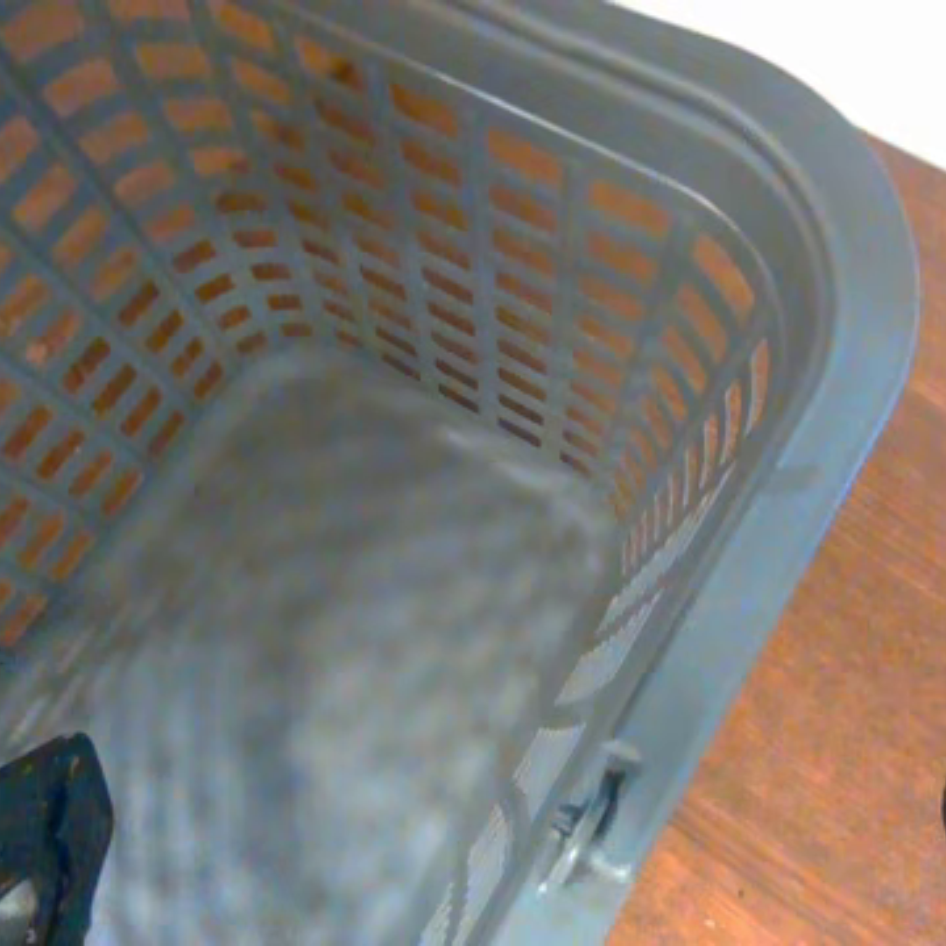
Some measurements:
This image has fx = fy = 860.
offset from gripper axis to the grey basket near 474,248: 2.3 cm left and 0.8 cm up
fingertips to the grey basket near 474,248 along approach axis: 25.3 cm
